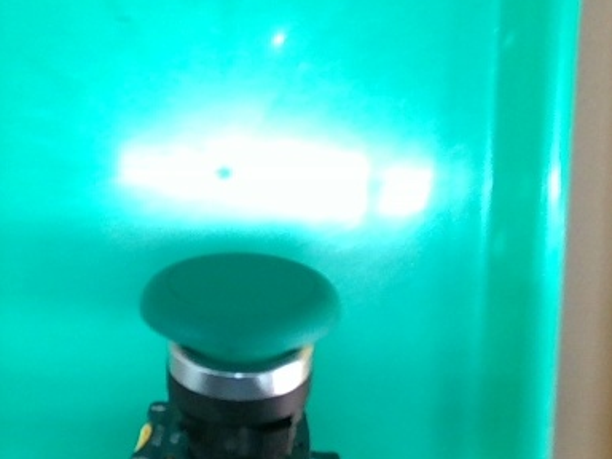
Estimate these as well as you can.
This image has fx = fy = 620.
Q: Tell me how far into the scene pixel x=445, y=308 sits, measured from the camera. Use inches.
A: 9.7 inches
Q: How far is pixel x=459, y=340 to pixel x=131, y=383? Use inches.
A: 5.2 inches
Q: how far away is pixel x=7, y=282 from pixel x=445, y=308
Use inches.
A: 6.8 inches
